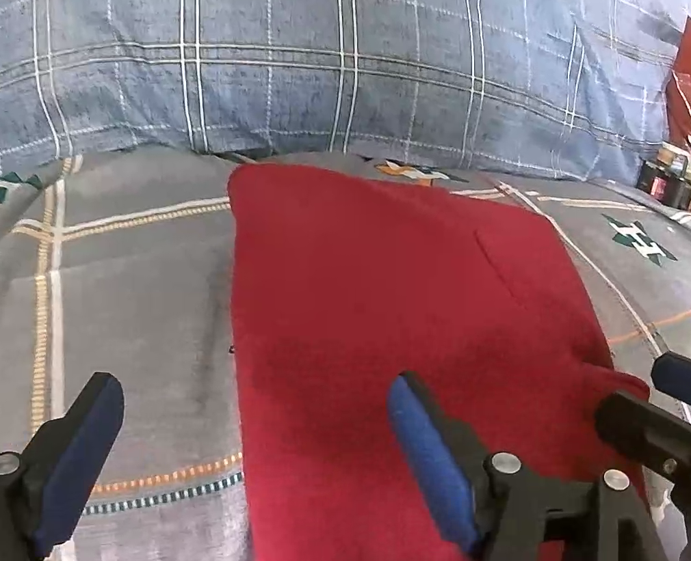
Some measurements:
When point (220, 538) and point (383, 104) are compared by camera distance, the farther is point (383, 104).
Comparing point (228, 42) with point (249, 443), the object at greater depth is point (228, 42).
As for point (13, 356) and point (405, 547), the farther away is point (13, 356).
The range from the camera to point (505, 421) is 156 millimetres.
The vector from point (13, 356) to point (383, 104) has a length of 390 millimetres.
